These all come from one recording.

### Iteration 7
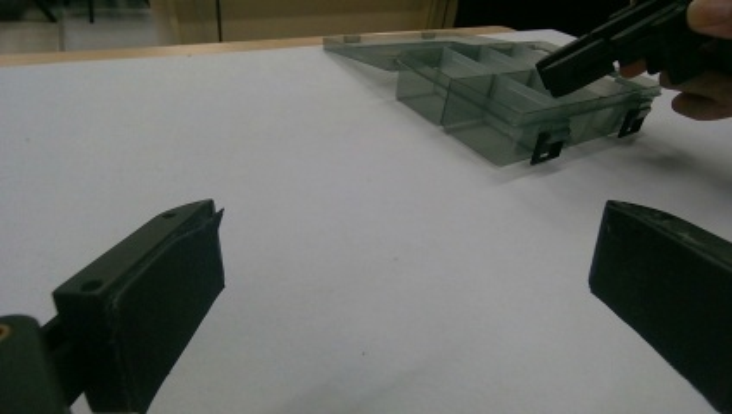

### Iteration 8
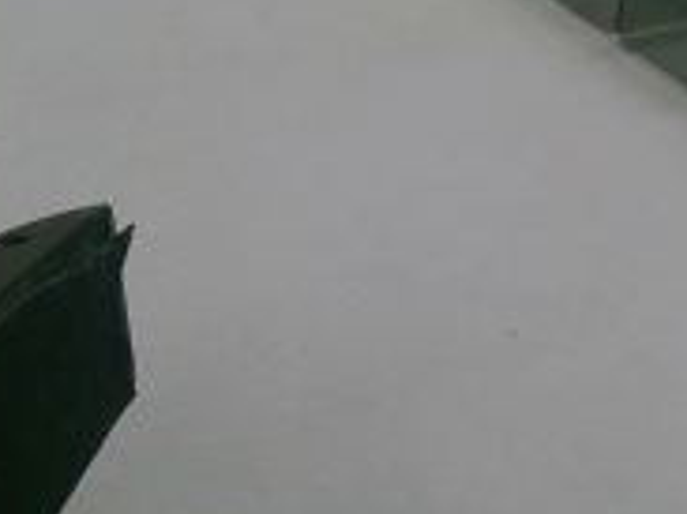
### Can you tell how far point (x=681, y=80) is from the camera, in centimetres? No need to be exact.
25 centimetres

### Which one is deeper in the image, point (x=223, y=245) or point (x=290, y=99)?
point (x=290, y=99)

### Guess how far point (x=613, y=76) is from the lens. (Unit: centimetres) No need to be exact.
26 centimetres

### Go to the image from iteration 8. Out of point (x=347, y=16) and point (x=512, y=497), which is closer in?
point (x=512, y=497)

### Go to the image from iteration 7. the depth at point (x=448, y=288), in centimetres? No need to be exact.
17 centimetres

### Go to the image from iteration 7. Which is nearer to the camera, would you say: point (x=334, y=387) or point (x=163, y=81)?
point (x=334, y=387)

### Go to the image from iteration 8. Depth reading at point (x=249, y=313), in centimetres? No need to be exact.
18 centimetres

